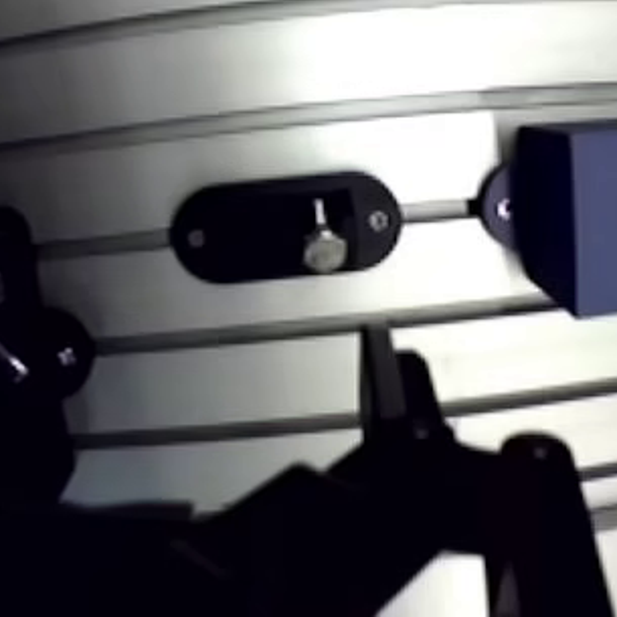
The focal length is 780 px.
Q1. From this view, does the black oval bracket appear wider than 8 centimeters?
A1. no

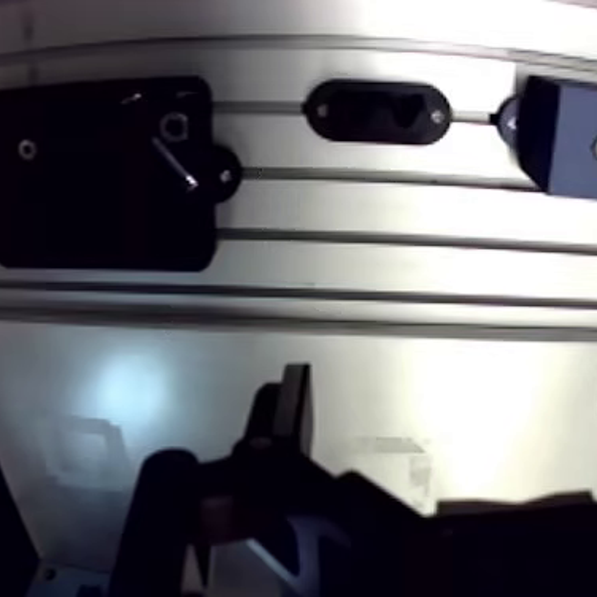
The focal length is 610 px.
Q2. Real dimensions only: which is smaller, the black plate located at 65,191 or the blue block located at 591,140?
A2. the blue block

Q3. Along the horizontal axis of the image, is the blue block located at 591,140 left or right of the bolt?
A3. right

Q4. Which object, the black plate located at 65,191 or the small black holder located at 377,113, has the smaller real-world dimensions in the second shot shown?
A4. the small black holder

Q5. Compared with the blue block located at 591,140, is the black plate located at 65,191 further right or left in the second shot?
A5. left

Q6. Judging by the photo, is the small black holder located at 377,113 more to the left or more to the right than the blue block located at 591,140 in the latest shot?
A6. left

